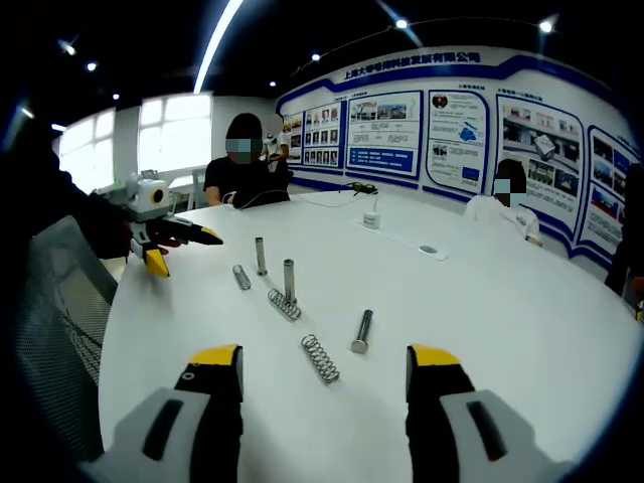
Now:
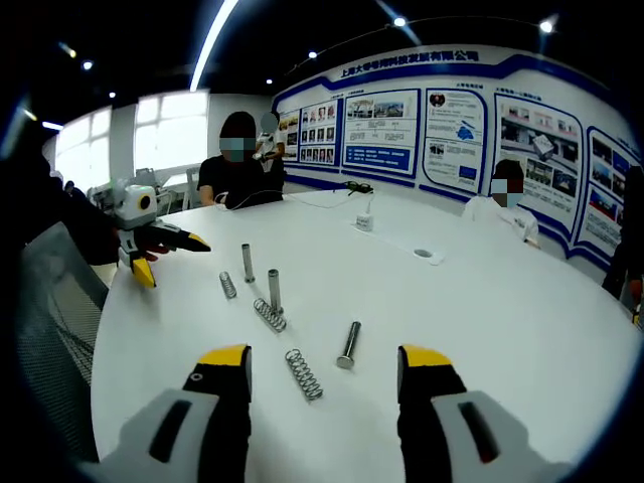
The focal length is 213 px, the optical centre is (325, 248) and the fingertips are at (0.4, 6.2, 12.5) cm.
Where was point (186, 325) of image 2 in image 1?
[200, 315]
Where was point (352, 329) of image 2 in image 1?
[365, 317]
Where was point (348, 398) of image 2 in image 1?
[363, 382]
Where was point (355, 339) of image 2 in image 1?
[368, 326]
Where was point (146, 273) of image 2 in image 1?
[159, 263]
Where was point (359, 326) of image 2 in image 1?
[371, 314]
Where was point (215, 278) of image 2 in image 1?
[229, 270]
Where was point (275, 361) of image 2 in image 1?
[291, 347]
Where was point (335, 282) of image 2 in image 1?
[346, 274]
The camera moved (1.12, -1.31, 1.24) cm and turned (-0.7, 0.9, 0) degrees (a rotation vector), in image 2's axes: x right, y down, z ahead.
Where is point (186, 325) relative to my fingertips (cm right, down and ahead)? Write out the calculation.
Match in image 1: (200, 315)
Lens distortion: too large to triangulate
Depth by eye ≈ 20.0 cm
Right of the camera ≈ -16.4 cm
Down from the camera ≈ 9.1 cm
From the fingertips = (right, down, depth) − fingertips = (-16.4, 9.1, 20.0) − (0.4, 6.2, 12.5) = (-16.8, 2.9, 7.5) cm
Between the fingers? no
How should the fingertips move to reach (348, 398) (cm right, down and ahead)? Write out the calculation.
Match in image 1: (363, 382)
Lens distortion: too large to triangulate
Depth by eye ≈ 14.6 cm
Right of the camera ≈ 2.0 cm
Down from the camera ≈ 12.7 cm
From the fingertips = (right, down, depth) − fingertips = (2.0, 12.7, 14.6) − (0.4, 6.2, 12.5) = (1.6, 6.5, 2.1) cm
Between the fingers? no
